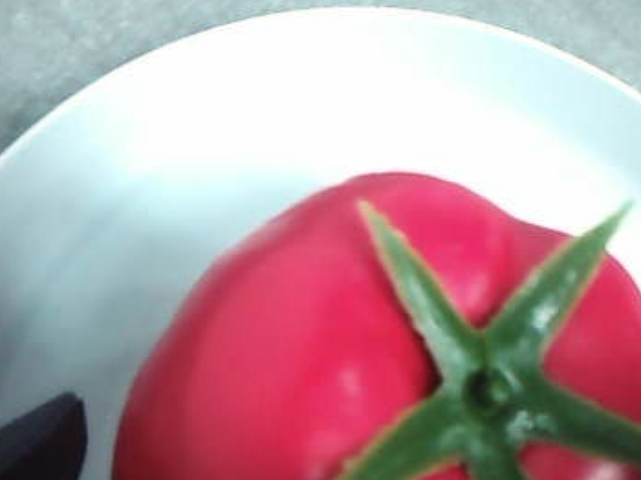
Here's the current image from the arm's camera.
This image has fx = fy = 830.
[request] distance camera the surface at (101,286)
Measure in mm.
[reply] 165 millimetres
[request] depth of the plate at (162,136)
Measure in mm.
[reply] 172 millimetres
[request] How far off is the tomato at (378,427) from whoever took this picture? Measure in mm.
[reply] 96 millimetres
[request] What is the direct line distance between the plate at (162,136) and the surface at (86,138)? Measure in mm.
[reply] 15 millimetres
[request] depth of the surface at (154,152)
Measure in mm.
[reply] 172 millimetres
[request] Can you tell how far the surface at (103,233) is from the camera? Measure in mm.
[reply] 167 millimetres
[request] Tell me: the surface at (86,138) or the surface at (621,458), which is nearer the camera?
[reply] the surface at (621,458)
